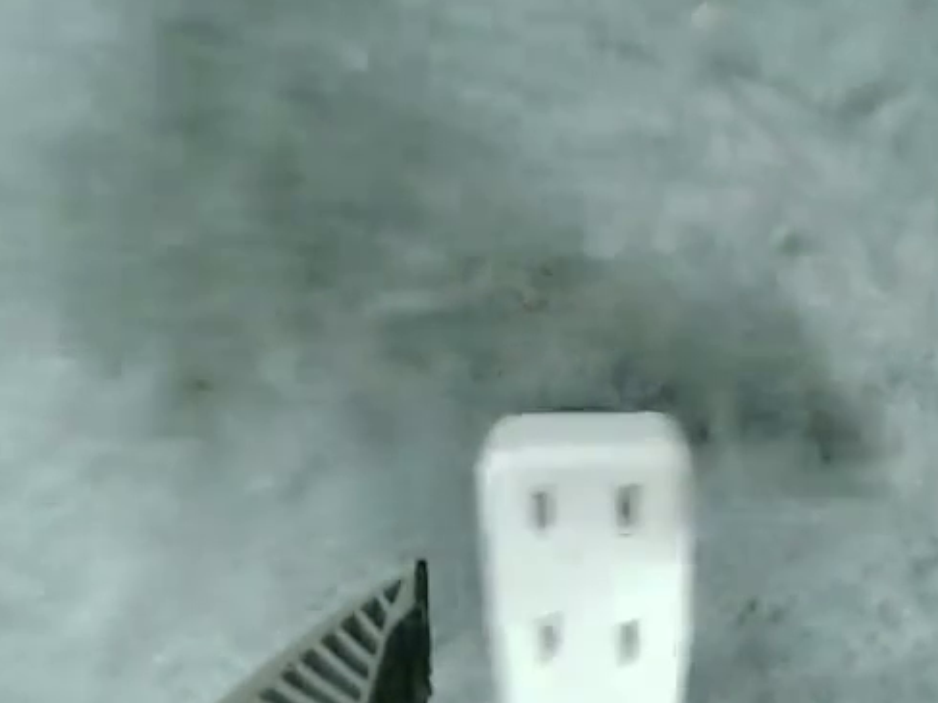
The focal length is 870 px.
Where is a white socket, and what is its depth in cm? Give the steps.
Position in the image: (586, 567)
Endpoints: (484, 582), (690, 582)
Size in pixels = 690 - 484 = 206 px
True size ≈ 3.1 cm
Depth = focal length * true size / size in pixels = 870 * 3.1 / 206 = 13.1 cm
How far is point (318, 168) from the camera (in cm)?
13.5
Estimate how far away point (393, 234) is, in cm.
13.7
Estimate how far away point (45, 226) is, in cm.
14.2
